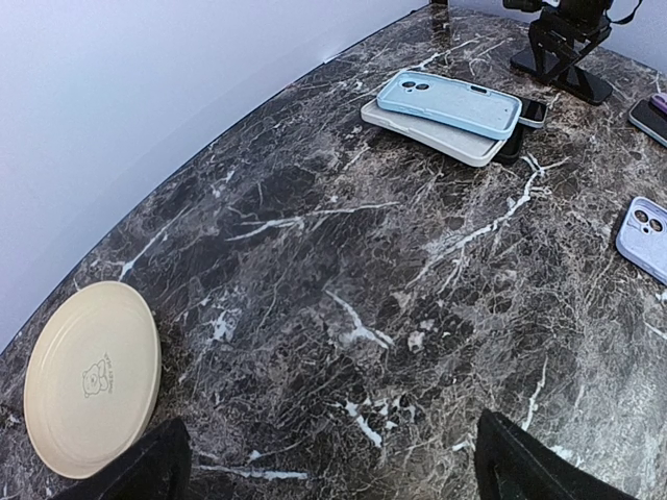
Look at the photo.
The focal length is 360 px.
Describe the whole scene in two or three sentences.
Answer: A dark, marble-patterned surface with white veins holds a round cream plate on the left and several phone cases or phone-like items towards the top and right. A pale blue case rests on a whitish one near the top, and a pale lavender-blue case lies at the right edge. Two dark gripper fingers show along the bottom, and a plain white surface fills the upper left.
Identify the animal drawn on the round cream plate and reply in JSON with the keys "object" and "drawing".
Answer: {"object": "round cream plate", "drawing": "bear"}
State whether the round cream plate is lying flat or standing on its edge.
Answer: The plate is lying flat on the surface.
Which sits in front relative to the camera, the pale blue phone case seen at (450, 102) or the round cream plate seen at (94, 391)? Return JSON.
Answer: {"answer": "round cream plate"}
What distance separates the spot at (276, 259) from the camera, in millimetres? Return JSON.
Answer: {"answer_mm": 319}
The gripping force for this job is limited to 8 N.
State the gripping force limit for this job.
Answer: The gripping force limit is 8 N.
